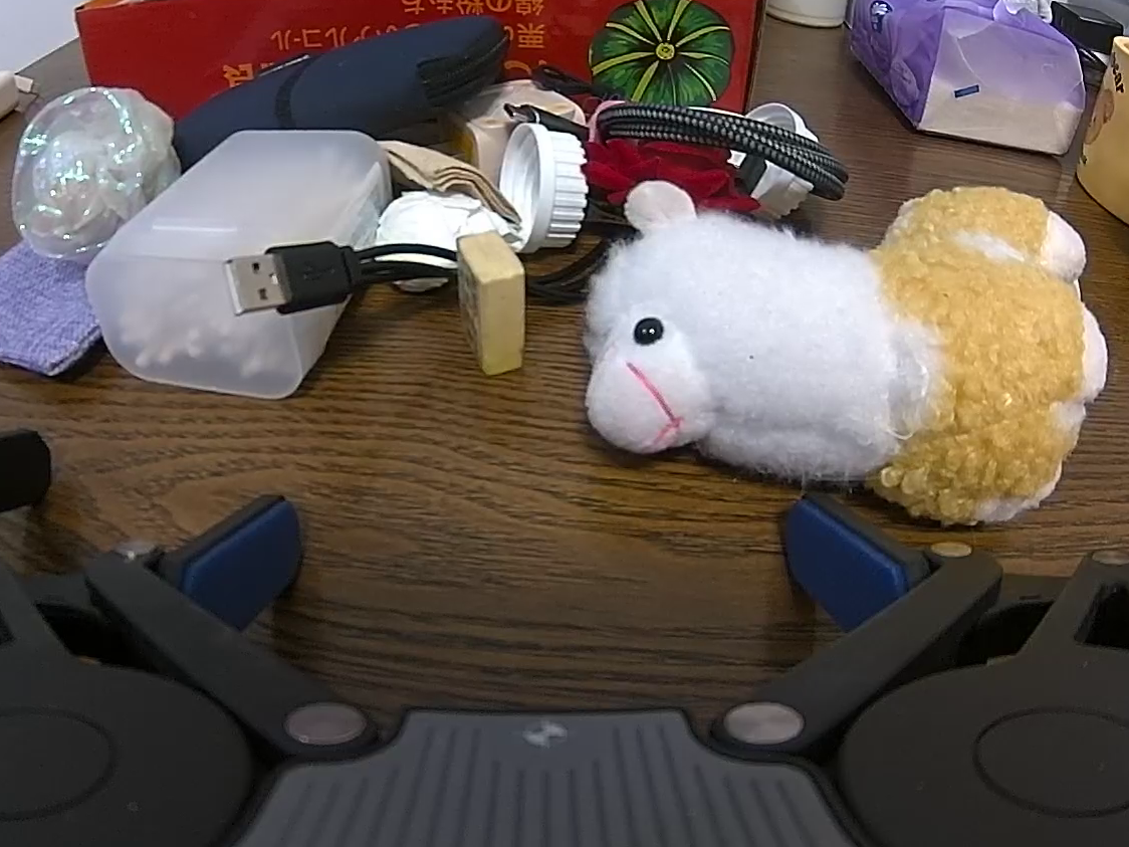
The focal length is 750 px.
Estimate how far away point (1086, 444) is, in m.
0.17
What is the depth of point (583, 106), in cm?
26.9
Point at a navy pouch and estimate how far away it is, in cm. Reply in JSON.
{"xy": [345, 85], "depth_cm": 23.4}
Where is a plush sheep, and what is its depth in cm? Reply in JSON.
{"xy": [836, 366], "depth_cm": 13.8}
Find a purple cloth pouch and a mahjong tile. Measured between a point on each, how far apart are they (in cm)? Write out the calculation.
Purple cloth pouch: pixel (19, 310), depth ≈ 20.8 cm
Mahjong tile: pixel (490, 301), depth ≈ 18.2 cm
Difference in the image plane ≈ 16.6 cm
Depth difference = 20.8 - 18.2 = 2.6 cm
Straight-line distance = √(difference in the image plane² + depth difference²) = √(16.6² + 2.6²) = 16.8 cm
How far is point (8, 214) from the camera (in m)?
0.28
